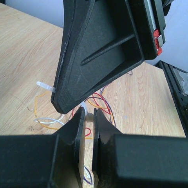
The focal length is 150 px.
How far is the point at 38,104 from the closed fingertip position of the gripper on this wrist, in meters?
0.188

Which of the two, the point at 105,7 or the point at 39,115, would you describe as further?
the point at 39,115

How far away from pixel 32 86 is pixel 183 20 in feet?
1.949

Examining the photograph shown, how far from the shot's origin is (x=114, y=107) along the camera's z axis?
382 mm

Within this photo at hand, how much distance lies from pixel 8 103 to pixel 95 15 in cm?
25.0

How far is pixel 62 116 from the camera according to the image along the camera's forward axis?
0.310m

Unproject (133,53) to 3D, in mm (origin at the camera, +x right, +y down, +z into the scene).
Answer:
(33, -34, 130)

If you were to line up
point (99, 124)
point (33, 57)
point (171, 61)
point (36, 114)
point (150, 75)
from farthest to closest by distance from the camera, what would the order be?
point (171, 61) > point (150, 75) > point (33, 57) > point (36, 114) > point (99, 124)

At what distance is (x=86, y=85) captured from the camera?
4.54 inches

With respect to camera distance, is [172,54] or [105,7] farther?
[172,54]

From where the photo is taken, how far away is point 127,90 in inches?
17.73

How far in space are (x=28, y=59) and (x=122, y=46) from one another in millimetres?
331

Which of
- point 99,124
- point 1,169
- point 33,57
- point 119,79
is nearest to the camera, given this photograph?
point 1,169

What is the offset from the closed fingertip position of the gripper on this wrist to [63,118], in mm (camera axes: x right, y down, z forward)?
(-49, 31, 157)

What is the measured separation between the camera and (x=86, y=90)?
11.6 cm

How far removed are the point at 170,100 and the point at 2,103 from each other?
1.535 ft

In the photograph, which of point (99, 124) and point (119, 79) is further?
point (119, 79)

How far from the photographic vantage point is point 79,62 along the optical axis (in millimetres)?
109

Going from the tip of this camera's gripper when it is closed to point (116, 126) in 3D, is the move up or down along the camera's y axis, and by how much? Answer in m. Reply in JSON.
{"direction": "down", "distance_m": 0.052}

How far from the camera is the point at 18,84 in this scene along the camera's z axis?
0.324 m

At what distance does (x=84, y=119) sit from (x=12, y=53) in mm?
369

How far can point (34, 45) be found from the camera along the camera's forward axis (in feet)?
1.458

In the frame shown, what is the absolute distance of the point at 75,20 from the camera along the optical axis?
107 mm

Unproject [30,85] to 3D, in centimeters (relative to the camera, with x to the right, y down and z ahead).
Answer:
(-14.1, -1.8, 33.4)

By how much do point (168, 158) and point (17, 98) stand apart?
31.6 centimetres

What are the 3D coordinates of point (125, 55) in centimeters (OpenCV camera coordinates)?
(2.7, -3.3, 13.5)

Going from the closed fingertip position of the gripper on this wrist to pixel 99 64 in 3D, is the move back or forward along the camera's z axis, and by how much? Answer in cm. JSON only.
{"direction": "back", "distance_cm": 2.9}
